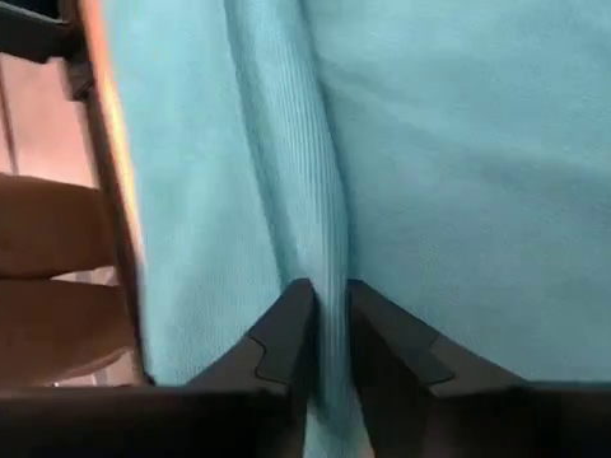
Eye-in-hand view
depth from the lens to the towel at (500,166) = 4 inches.
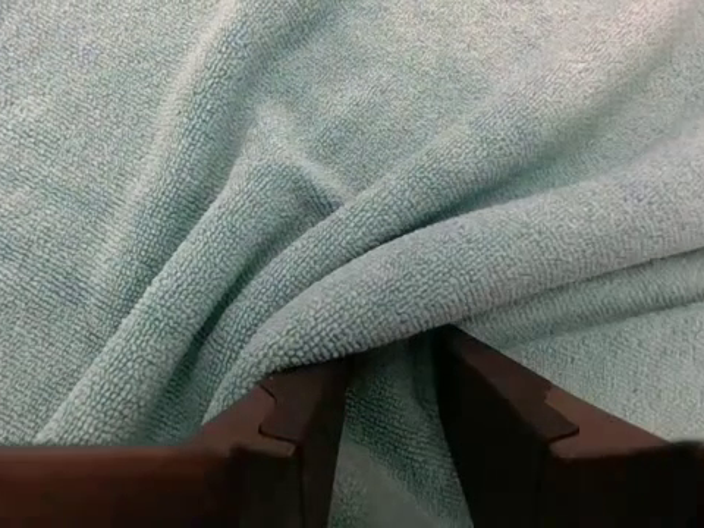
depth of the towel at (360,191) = 4 inches.
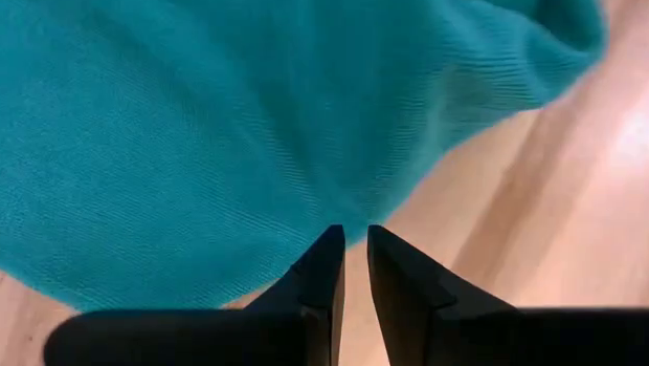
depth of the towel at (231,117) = 5 inches.
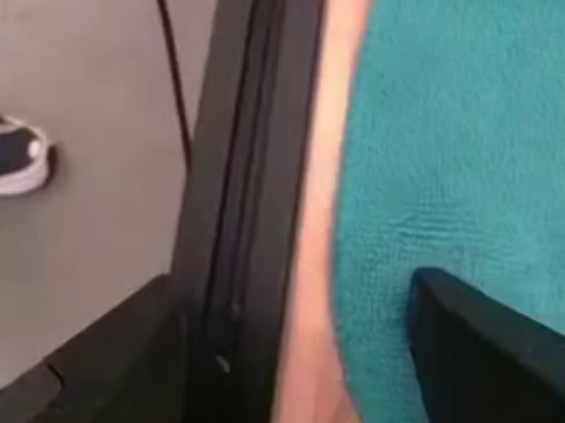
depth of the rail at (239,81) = 5 inches.
